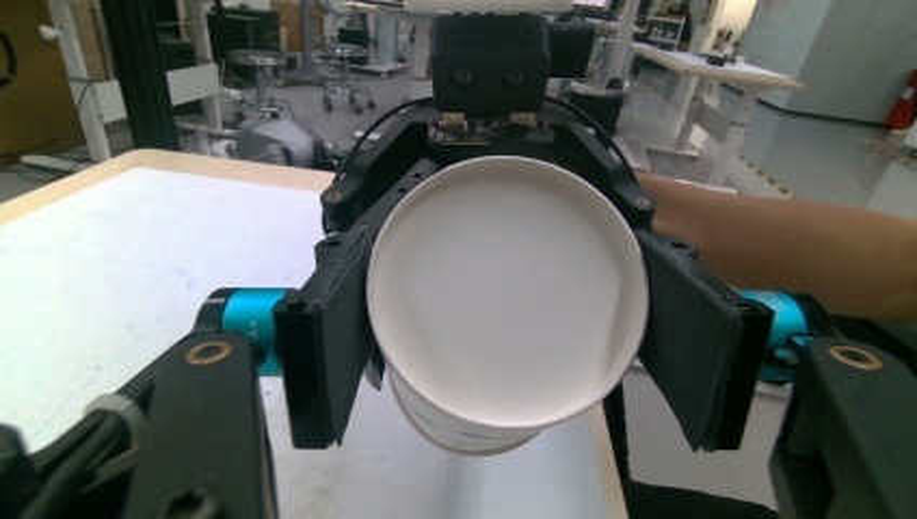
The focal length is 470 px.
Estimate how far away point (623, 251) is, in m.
0.087
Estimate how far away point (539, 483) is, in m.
0.254
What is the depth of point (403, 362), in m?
0.080
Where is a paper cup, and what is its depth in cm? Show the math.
Position in the image: (507, 277)
Edges: (385, 355), (631, 232)
Span in pixels = √((631 - 385)² + (355 - 232)²) = 275 px
Real span ≈ 5.0 cm
Depth = focal length · real span / span in pixels = 470 · 5.0 / 275 = 8.5 cm
